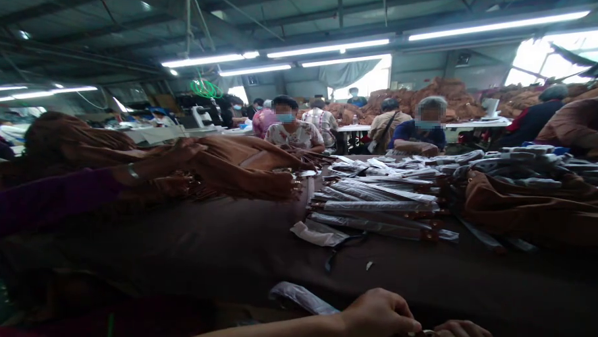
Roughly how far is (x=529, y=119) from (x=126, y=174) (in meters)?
2.95

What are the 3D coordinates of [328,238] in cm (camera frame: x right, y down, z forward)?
(7.4, 23.0, 47.8)

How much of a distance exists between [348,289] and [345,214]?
0.26 meters

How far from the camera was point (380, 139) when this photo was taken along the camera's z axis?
2280 mm

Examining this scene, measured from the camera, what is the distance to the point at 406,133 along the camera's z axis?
1474 mm

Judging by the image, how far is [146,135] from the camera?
641.2cm

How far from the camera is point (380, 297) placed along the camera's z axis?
0.764 ft

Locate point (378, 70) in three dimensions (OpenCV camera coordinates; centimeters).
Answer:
(313.1, -494.2, 839.8)

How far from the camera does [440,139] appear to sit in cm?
145.8

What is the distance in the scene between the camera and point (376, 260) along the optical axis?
1.239ft

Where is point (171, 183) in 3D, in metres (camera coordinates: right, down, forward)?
(-0.471, 0.082, 0.866)

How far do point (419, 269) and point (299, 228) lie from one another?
31.7cm

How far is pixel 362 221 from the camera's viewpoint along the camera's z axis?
0.50m

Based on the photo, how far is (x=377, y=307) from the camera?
21.5cm

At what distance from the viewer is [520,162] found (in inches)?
22.95

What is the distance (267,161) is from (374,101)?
330.6 cm

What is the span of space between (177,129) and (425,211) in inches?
303.26
